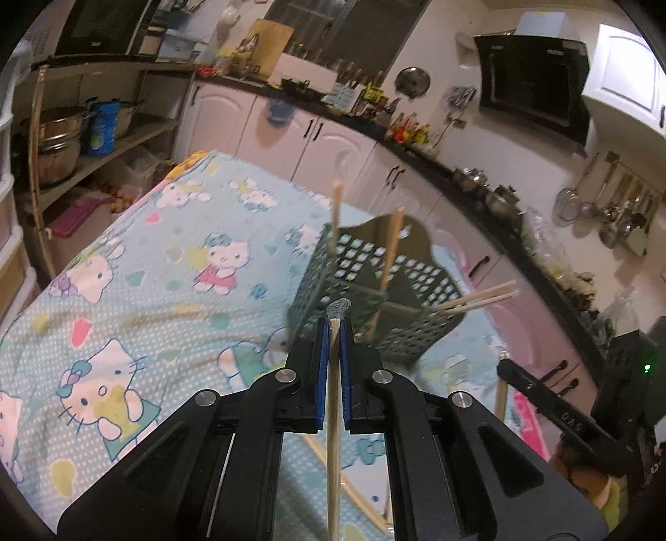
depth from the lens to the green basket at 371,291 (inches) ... 9.0
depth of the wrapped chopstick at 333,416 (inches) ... 4.0
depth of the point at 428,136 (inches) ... 70.5
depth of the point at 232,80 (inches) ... 44.4
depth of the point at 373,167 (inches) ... 59.5
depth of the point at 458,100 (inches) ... 61.4
